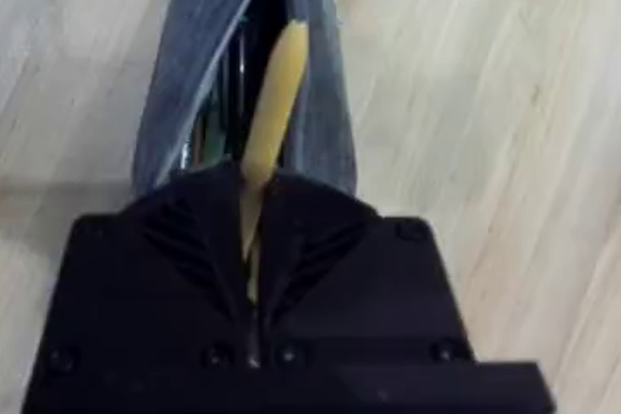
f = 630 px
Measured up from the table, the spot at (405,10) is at 0.0 centimetres.
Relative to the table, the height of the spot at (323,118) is 7.9 centimetres.
